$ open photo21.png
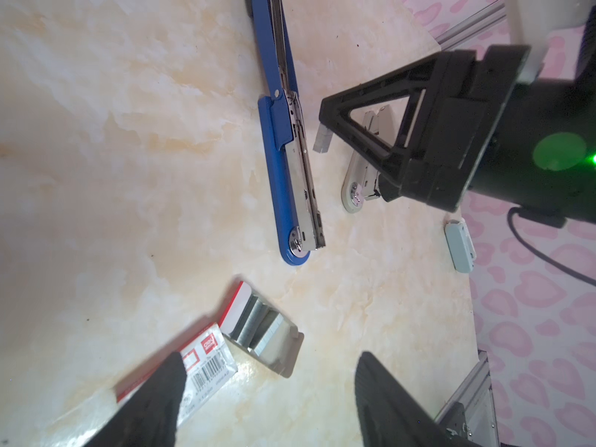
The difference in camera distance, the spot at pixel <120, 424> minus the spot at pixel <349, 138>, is -123mm.
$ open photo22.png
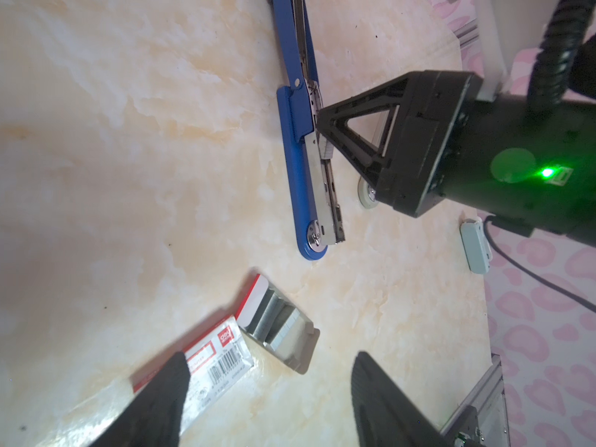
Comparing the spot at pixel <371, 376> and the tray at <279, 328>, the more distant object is the tray at <279, 328>.
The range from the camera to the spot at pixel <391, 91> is 158mm.
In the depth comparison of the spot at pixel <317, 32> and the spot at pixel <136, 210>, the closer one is the spot at pixel <136, 210>.
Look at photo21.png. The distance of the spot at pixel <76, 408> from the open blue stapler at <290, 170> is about 210mm.
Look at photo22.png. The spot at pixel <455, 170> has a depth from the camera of 146mm.
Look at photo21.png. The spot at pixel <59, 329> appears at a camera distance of 121mm.
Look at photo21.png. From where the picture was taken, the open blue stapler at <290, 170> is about 232mm away.
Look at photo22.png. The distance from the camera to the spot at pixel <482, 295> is 599mm.
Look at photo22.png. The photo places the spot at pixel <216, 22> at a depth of 193mm.
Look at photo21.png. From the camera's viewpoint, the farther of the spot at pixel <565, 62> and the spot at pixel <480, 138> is the spot at pixel <565, 62>.
